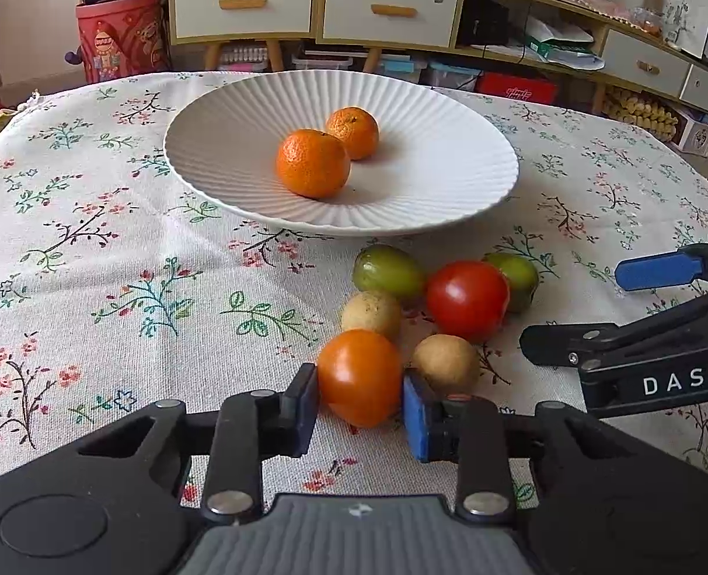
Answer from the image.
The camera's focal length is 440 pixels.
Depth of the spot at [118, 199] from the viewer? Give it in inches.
9.5 in
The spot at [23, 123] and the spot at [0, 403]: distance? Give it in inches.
11.0 in
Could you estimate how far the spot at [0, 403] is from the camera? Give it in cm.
13.6 cm
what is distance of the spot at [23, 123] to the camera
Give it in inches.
11.1 in
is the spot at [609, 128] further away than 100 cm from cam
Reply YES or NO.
NO
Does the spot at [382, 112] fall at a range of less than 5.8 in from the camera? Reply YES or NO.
NO
